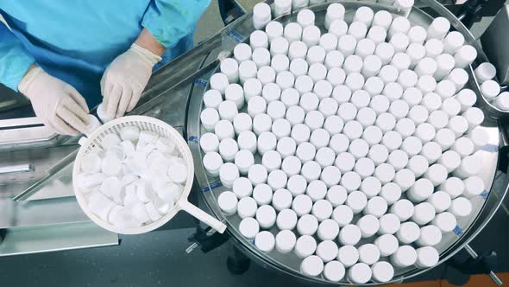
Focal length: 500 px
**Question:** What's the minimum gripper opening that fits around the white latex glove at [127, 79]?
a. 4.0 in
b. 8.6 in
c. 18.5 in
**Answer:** a

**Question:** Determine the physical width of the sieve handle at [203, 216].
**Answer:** 0.8 in

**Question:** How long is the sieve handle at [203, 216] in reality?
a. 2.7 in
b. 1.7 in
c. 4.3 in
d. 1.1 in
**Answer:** c

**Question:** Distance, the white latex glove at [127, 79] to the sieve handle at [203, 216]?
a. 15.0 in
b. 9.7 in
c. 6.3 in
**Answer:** a

